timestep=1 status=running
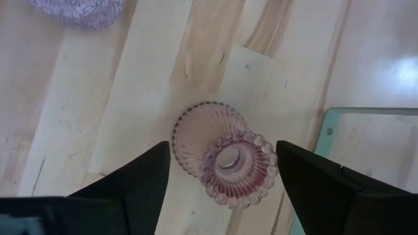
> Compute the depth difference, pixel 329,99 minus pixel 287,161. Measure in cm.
11.2
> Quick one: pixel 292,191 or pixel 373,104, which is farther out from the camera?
pixel 373,104
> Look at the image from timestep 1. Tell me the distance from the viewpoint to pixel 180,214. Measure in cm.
18.8
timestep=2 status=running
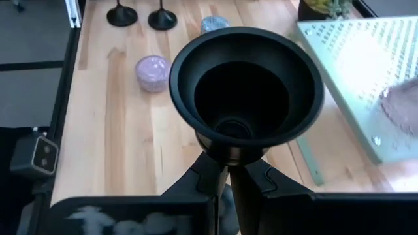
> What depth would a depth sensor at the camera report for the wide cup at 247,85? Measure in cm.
8.8
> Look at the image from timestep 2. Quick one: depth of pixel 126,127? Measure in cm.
35.2
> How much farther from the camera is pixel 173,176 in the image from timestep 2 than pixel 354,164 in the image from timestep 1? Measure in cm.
10.5
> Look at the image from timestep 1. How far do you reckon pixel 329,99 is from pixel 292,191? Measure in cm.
15.0
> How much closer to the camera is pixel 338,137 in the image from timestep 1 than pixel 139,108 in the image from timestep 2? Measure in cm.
16.5
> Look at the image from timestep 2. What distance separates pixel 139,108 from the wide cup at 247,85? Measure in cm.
31.6
